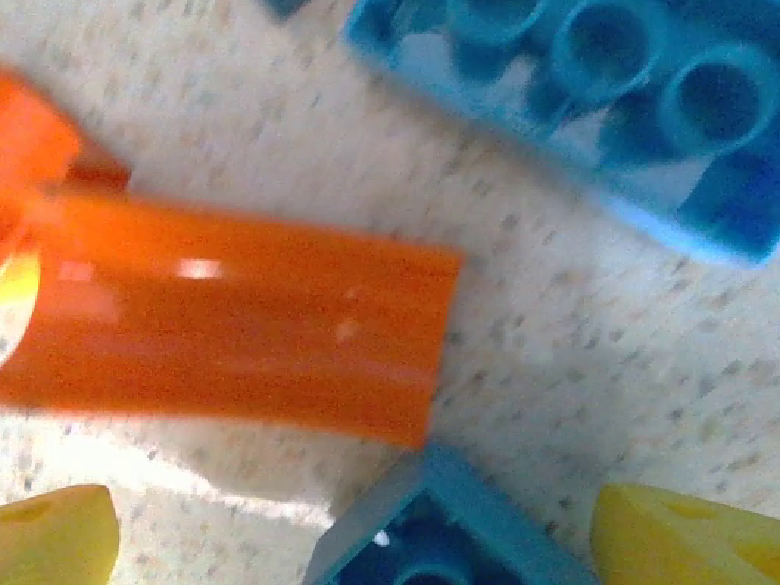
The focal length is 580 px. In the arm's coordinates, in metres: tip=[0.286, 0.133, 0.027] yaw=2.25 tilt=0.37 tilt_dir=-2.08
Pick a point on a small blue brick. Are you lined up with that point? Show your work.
Small blue brick: at (452, 581)
Going straight down, the gripper lands at: (354, 505)
Error right in the image ≈ 0.017 m
Error up in the image ≈ -0.010 m
Image right, in the arm's axes = (cos(yaw), sin(yaw)) = (cos(2.25), sin(2.25)) = (-0.628, 0.778)
Image up, in the arm's axes = (-sin(yaw), cos(yaw)) = (-0.778, -0.628)
Move = error right · image right + error up · image up = 0.017 · (-0.628, 0.778) + (-0.010) · (-0.778, -0.628) = (-0.003, 0.020) m
New position = tip + move = (0.286, 0.133) + (-0.003, 0.020) = (0.283, 0.153) m
Length of the move = √((-0.003)² + 0.020²) = 0.02022 m
Lined up (within 0.02 m)? 0.02022 ≥ 0.02, so no
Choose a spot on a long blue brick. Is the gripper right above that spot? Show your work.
Long blue brick: at (593, 72)
Going straight down, the gripper lands at: (354, 505)
Error right in the image ≈ 0.034 m
Error up in the image ≈ 0.066 m
Image right, in the arm's axes = (cos(yaw), sin(yaw)) = (cos(2.25), sin(2.25)) = (-0.628, 0.778)
Image up, in the arm's axes = (-sin(yaw), cos(yaw)) = (-0.778, -0.628)
Move = error right · image right + error up · image up = 0.034 · (-0.628, 0.778) + 0.066 · (-0.778, -0.628) = (-0.073, -0.015) m
New position = tip + move = (0.286, 0.133) + (-0.073, -0.015) = (0.213, 0.118) m
Length of the move = √((-0.073)² + (-0.015)²) = 0.075 m
Lined up (within 0.02 m)? 0.075 ≥ 0.02, so no
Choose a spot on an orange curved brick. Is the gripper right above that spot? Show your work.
Orange curved brick: at (239, 323)
Going straight down, the gripper lands at: (354, 505)
Error right in the image ≈ -0.017 m
Error up in the image ≈ 0.032 m
Image right, in the arm's axes = (cos(yaw), sin(yaw)) = (cos(2.25), sin(2.25)) = (-0.628, 0.778)
Image up, in the arm's axes = (-sin(yaw), cos(yaw)) = (-0.778, -0.628)
Move = error right · image right + error up · image up = -0.017 · (-0.628, 0.778) + 0.032 · (-0.778, -0.628) = (-0.014, -0.033) m
New position = tip + move = (0.286, 0.133) + (-0.014, -0.033) = (0.272, 0.100) m
Length of the move = √((-0.014)² + (-0.033)²) = 0.036 m
Lined up (within 0.02 m)? 0.036 ≥ 0.02, so no
